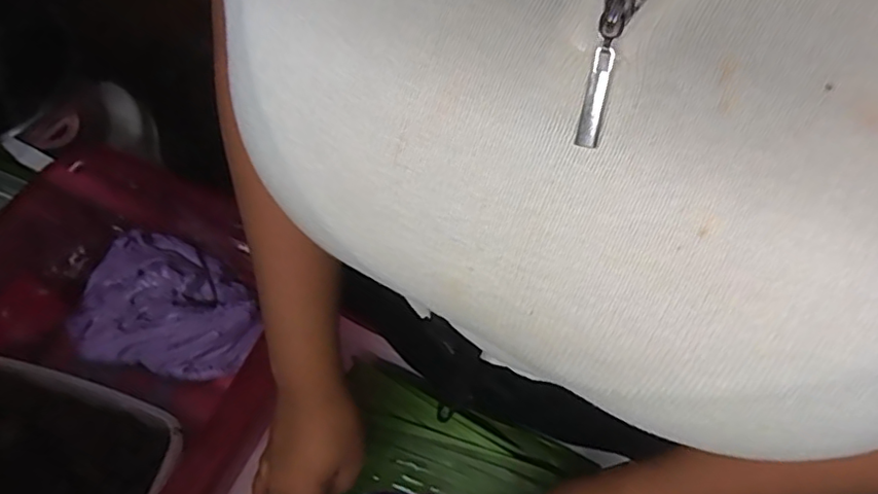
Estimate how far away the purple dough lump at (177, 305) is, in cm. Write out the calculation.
Endpoints: (89, 277), (247, 355)
Actual size ≈ 17.3 cm
Apparent size = sqrt((247 - 89)^2 + (355 - 277)^2) = 176 px
Focal length ≈ 600 px
Depth = focal length * actual size / apparent size = 600 * 17.3 / 176 = 59.0 cm
